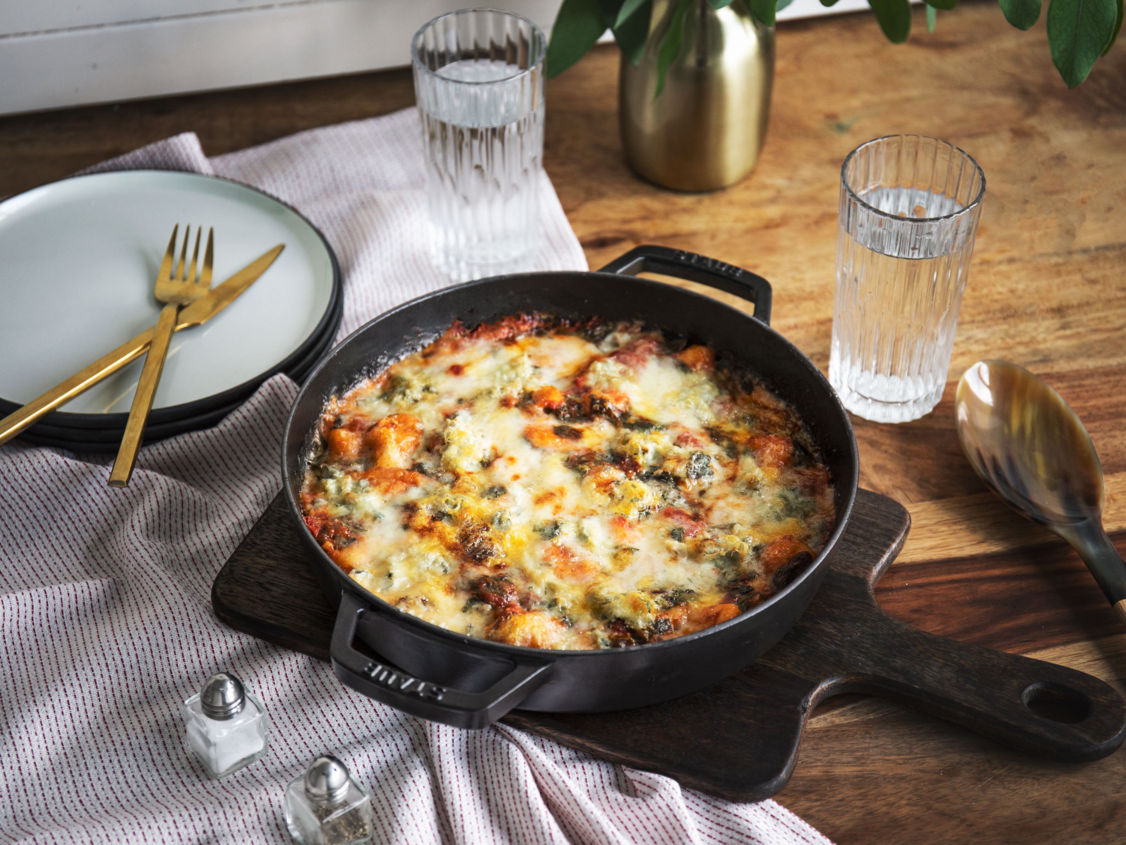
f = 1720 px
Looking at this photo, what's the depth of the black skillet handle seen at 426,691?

About 65.8 centimetres.

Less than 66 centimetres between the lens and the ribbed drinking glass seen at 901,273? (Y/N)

N.

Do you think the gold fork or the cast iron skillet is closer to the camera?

The cast iron skillet.

